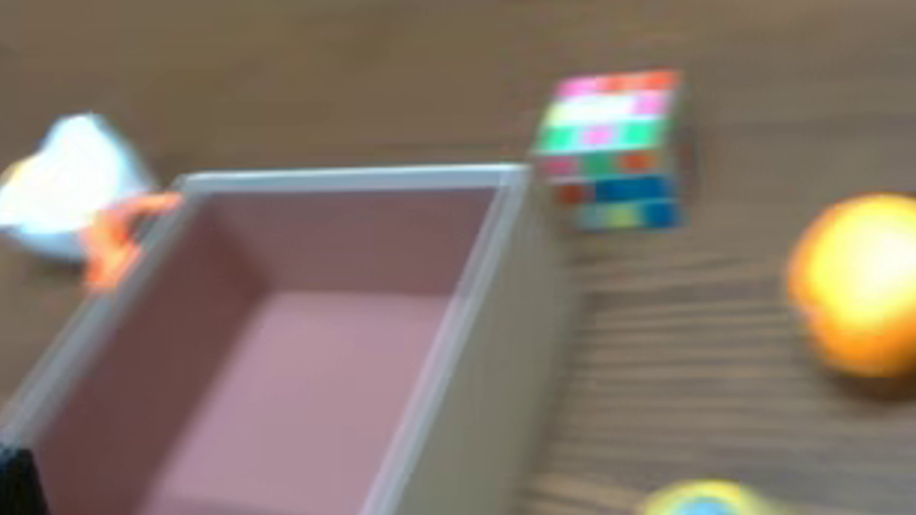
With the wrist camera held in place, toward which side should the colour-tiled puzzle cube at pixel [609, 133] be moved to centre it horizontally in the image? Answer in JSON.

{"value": "left"}

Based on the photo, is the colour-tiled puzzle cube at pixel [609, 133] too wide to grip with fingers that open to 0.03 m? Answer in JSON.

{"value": true}

